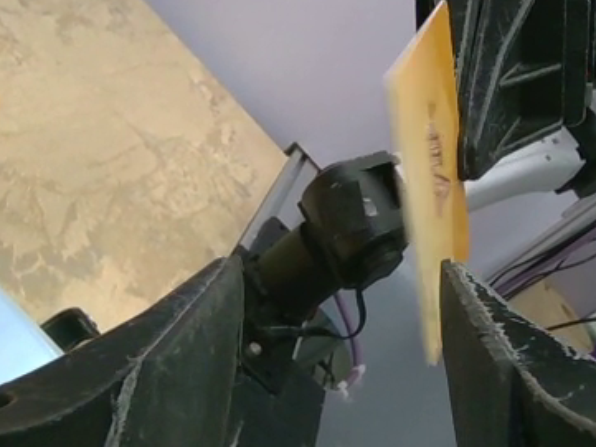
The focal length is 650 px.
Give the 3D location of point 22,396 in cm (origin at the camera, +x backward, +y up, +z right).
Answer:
(-8.0, -2.0, -3.2)

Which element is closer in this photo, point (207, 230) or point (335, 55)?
point (207, 230)

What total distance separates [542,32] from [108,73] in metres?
0.44

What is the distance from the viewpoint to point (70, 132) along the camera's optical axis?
1.611 ft

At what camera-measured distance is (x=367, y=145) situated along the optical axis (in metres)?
0.79

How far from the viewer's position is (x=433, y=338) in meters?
0.17

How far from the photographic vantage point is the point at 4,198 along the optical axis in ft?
1.33

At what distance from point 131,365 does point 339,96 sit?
0.70 metres

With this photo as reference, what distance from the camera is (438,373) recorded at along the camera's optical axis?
2.348 feet

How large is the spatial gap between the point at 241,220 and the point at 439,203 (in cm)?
44.7

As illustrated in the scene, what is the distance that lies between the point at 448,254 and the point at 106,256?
0.31m

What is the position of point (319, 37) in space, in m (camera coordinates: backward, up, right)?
(-0.738, 0.218, 0.025)

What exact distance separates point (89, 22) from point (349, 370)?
0.40m

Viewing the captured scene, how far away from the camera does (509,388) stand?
0.08 m

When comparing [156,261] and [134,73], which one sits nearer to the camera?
[156,261]

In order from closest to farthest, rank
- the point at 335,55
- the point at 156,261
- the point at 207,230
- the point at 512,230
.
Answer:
the point at 156,261 → the point at 207,230 → the point at 335,55 → the point at 512,230

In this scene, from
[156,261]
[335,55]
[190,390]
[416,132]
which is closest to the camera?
[190,390]

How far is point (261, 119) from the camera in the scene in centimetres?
79.4

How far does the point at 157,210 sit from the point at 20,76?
0.14 m

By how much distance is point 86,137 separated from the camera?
50.1cm

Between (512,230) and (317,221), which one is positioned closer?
(317,221)

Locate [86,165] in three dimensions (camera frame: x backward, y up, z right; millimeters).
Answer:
(-482, 43, -151)

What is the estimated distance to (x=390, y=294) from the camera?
74.8 centimetres
